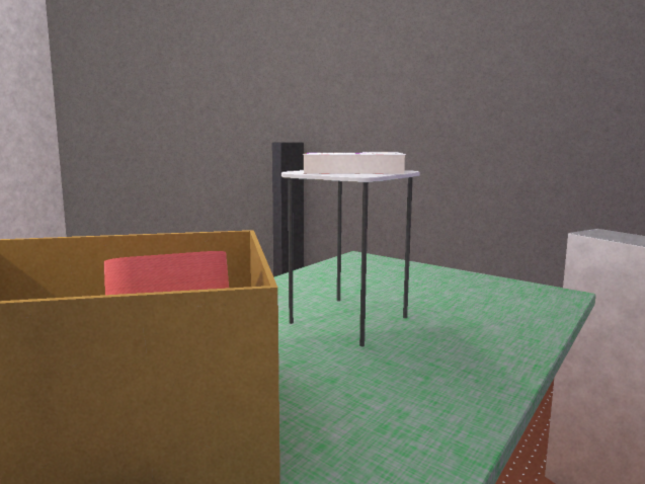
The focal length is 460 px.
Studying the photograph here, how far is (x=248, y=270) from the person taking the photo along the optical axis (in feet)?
2.437

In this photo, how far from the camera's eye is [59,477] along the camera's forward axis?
17.43 inches

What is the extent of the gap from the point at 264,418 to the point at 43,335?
0.228 meters

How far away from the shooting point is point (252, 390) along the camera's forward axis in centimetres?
46.9

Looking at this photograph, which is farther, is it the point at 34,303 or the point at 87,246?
the point at 87,246

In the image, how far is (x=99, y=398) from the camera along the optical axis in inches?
17.13

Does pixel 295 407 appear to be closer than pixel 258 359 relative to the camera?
No

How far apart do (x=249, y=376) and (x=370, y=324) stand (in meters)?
0.500

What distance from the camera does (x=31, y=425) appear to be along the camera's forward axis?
0.426 meters

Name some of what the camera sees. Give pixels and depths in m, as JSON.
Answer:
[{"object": "book", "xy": [353, 163], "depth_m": 0.825}, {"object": "tray", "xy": [166, 272], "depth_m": 0.493}]

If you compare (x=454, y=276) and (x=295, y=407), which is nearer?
(x=295, y=407)

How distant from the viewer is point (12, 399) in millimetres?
417

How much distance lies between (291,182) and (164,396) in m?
0.506

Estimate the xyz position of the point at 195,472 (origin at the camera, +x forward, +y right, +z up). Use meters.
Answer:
(0.474, -0.129, -0.234)

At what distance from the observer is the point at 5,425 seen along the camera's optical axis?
1.380ft

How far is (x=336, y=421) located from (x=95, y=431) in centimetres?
29.8

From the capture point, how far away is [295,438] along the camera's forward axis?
0.578 m

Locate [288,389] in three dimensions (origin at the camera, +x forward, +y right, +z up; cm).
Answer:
(69.0, -5.1, -21.8)
